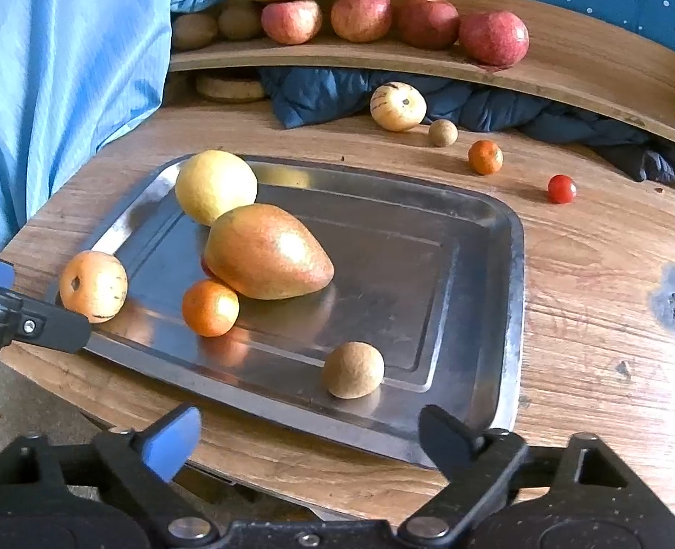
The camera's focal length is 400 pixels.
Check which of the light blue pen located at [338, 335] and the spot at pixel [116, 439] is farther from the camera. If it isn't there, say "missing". missing
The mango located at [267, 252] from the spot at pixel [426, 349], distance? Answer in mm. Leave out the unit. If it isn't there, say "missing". 97
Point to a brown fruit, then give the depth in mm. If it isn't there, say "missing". [352, 369], 179 mm
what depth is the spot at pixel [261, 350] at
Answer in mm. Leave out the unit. 212
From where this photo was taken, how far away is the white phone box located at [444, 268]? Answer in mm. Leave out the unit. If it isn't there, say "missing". missing
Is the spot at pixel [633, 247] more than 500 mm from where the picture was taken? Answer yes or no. no
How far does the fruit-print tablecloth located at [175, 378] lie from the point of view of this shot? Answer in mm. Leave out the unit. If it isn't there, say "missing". missing
